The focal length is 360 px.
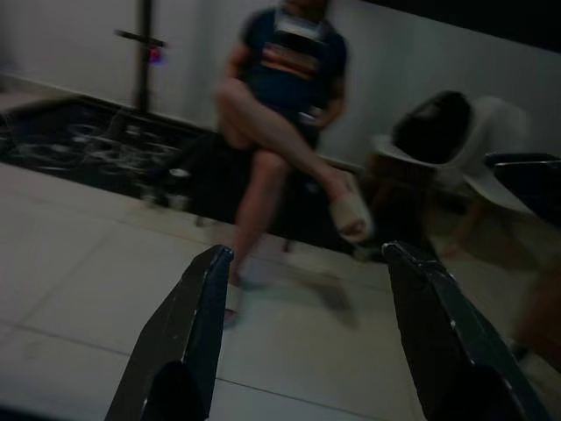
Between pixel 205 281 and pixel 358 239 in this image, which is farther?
pixel 358 239

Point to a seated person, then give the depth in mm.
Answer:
[280,131], 1019 mm

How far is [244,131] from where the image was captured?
1053mm

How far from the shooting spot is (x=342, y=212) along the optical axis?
1.05 meters

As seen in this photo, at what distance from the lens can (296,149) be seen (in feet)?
3.38

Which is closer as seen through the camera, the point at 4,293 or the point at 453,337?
the point at 453,337

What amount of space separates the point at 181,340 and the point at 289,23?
1384 mm

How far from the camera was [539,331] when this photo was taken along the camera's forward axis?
0.86 m

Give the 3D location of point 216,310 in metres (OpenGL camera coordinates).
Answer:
(-0.017, -0.025, -0.087)

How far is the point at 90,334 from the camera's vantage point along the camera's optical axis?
96.3 centimetres

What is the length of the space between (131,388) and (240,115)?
1.00 meters

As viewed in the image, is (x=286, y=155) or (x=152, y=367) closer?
(x=152, y=367)

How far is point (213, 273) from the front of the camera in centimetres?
8.9

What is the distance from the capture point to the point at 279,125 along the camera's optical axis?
102.1cm

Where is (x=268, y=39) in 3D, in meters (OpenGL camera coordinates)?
(-0.057, 0.621, -1.303)

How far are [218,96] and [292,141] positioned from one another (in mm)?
250

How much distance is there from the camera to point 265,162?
1049 millimetres

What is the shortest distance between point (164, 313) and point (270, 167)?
0.98 meters
